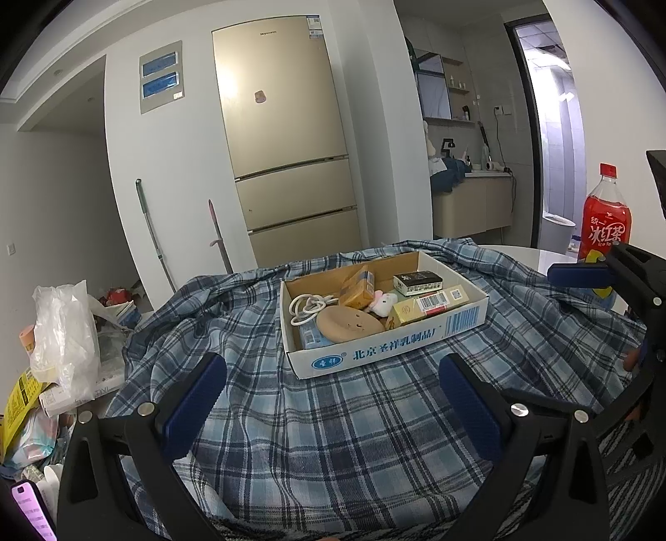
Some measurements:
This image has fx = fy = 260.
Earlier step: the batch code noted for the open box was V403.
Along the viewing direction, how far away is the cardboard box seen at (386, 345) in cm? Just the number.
25
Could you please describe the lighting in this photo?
The room is evenly lit, with a brighter area through the doorway at the upper right.
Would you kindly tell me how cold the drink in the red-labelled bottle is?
Sorry, the photo can't show that.
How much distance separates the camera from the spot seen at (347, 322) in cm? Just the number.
29
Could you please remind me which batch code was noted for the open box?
The batch code was V403.
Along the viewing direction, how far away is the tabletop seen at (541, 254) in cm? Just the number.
43
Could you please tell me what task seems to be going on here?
It looks like small items are being put into or taken out of an open box on a cloth-covered surface.
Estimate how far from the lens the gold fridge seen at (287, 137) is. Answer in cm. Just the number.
97
